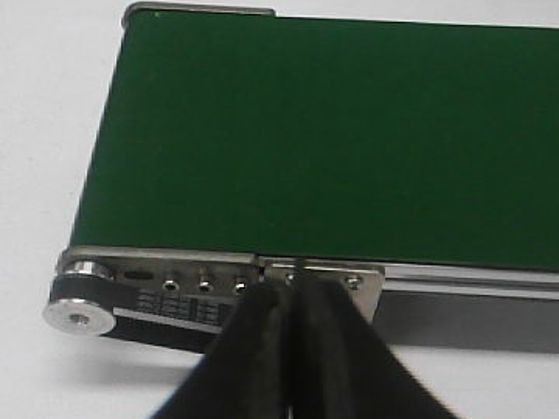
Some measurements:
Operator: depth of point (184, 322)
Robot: 30.7 centimeters
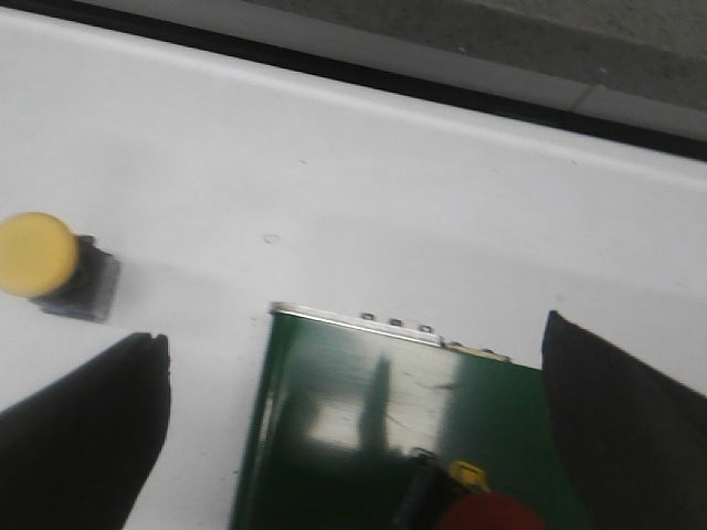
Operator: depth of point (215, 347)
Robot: 30.4 centimeters
